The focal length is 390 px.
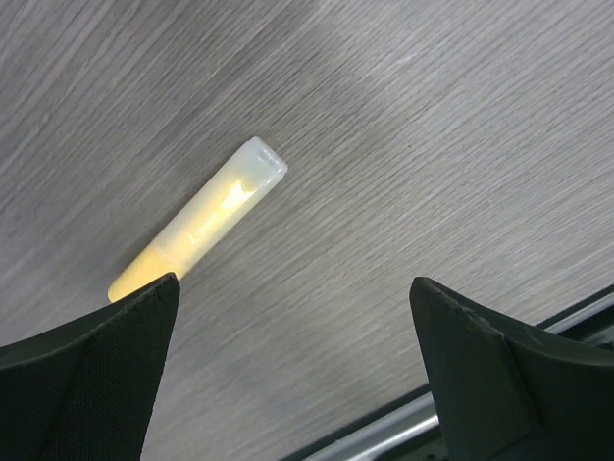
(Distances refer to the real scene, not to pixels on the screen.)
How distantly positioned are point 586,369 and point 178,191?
0.18 meters

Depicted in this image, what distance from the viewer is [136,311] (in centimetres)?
10.8

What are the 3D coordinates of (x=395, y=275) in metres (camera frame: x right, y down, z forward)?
(0.051, 0.026, 0.221)

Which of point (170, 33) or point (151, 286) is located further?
point (170, 33)

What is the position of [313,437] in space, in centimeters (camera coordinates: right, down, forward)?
(0.5, 15.8, 29.0)

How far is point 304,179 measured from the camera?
19.2 centimetres

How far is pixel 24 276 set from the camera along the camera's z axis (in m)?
0.21

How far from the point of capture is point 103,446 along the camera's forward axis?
3.51 inches

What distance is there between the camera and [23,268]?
0.21 m

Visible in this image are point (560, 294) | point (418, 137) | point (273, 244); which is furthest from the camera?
point (560, 294)

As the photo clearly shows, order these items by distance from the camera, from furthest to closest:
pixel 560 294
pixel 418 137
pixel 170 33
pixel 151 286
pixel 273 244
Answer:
pixel 560 294 → pixel 273 244 → pixel 418 137 → pixel 170 33 → pixel 151 286

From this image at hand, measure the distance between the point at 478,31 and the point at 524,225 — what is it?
104mm

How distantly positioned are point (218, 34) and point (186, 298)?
141 mm

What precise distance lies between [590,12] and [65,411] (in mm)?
226

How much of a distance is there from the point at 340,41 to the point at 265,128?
0.05 m

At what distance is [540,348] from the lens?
0.08 metres

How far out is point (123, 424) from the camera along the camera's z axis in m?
0.10

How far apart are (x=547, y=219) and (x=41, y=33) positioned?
25.6cm

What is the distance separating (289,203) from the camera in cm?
19.8

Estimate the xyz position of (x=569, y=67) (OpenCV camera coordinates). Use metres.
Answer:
(0.117, -0.073, 0.170)

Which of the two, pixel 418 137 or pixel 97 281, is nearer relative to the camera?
pixel 418 137

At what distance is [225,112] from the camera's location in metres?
0.17

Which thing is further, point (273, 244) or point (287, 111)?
point (273, 244)
